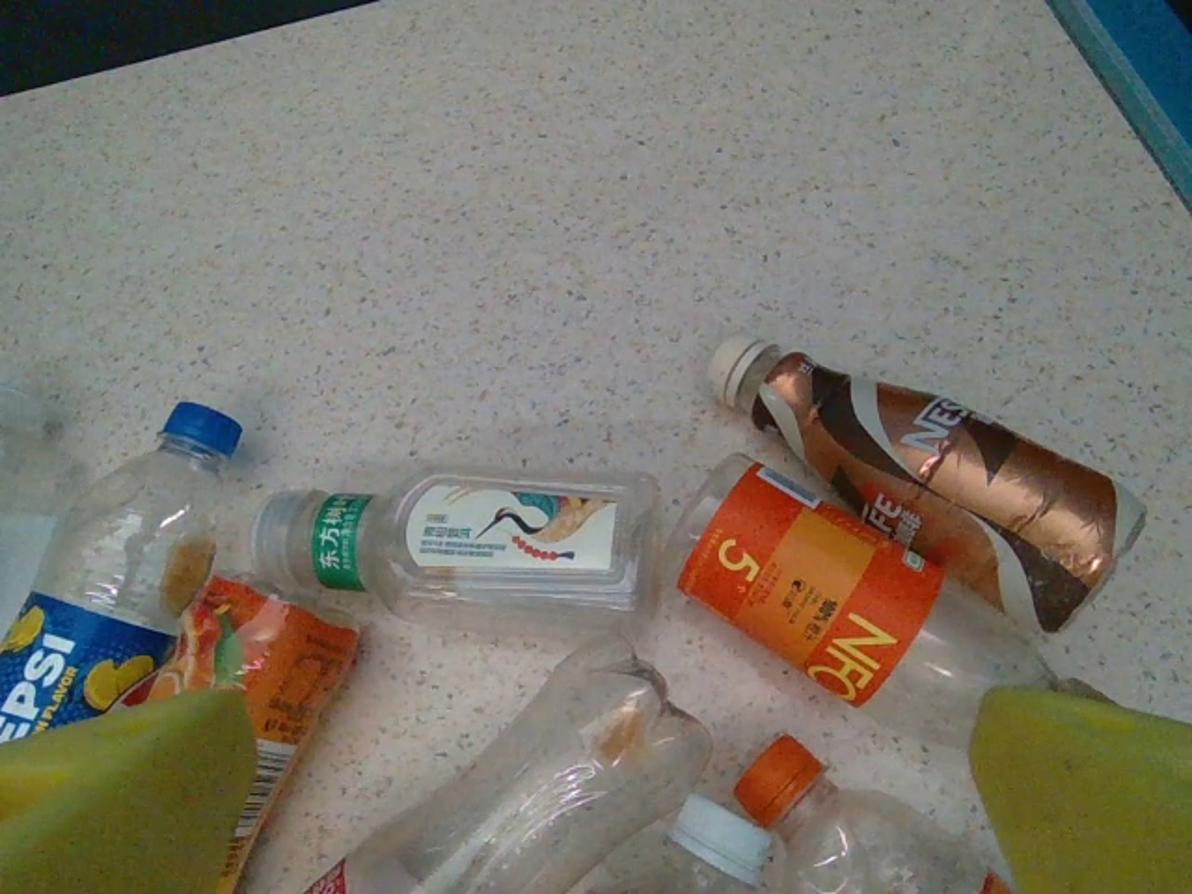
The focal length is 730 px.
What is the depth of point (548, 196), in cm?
40.0
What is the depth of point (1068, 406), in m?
0.314
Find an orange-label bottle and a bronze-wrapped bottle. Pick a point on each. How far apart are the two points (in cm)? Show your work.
Orange-label bottle: pixel (826, 591), depth ~ 24.1 cm
Bronze-wrapped bottle: pixel (1029, 526), depth ~ 23.9 cm
Gap across the image ~ 7.0 cm
Depth gap = 24.1 - 23.9 = 0.2 cm
Distance = sqrt(gap across the image**2 + depth gap**2) = sqrt(7.0**2 + 0.2**2) = 7.0 cm
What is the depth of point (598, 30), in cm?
44.8
